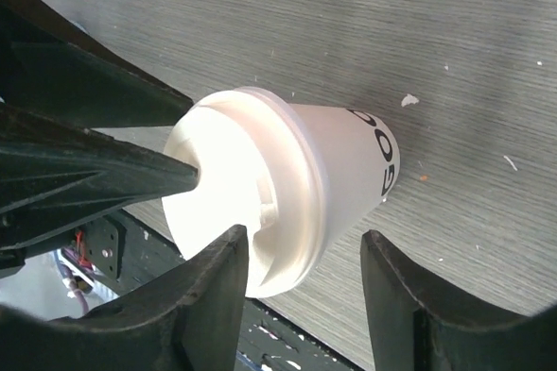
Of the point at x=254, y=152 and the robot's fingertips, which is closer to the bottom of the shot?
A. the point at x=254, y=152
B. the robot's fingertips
B. the robot's fingertips
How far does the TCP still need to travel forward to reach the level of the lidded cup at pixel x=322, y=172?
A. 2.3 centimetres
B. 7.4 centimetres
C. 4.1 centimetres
A. 2.3 centimetres
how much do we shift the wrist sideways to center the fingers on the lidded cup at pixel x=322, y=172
right by 0.7 centimetres
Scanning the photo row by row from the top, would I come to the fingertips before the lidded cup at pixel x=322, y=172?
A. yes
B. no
B. no
